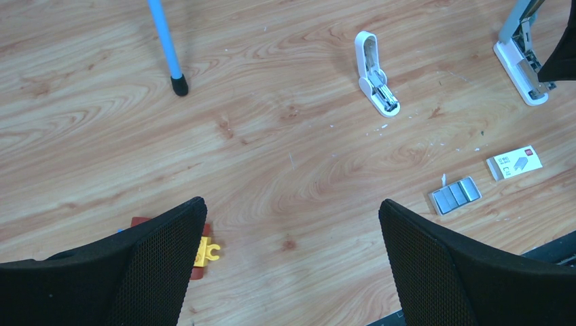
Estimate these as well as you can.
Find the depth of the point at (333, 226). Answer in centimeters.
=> Estimated at 35.7 cm.
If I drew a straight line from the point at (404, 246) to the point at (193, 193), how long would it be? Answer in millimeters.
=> It's about 300 mm.
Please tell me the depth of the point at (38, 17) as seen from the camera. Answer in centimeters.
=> Looks like 41.6 cm.
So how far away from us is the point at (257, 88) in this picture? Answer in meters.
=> About 0.399 m.
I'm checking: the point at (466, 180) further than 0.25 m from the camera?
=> Yes.
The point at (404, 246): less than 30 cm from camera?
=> Yes.
